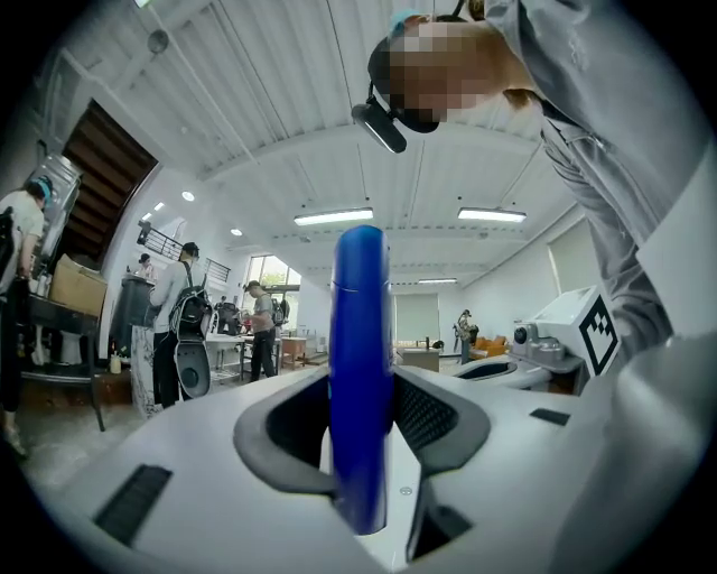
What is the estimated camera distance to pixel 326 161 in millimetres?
1754

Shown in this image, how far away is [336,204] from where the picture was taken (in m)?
2.503

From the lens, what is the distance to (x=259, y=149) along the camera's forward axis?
1.451 metres

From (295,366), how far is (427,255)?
437.7 cm

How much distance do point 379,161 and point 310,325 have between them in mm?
4628

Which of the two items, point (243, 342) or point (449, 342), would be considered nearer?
point (243, 342)

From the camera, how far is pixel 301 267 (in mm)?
4645

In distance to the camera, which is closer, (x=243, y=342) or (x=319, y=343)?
(x=243, y=342)

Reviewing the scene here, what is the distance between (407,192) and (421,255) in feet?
7.085

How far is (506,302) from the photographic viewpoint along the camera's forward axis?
3654 millimetres

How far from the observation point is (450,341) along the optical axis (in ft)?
16.201

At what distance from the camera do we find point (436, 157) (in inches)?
62.88

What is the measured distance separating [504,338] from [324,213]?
507.0 centimetres

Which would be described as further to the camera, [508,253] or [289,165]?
[508,253]

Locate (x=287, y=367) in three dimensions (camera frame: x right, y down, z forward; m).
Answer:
(-1.752, 1.994, 3.692)

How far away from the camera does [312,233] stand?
130.77 inches

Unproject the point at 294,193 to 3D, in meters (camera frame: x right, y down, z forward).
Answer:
(-0.971, -1.374, 2.238)

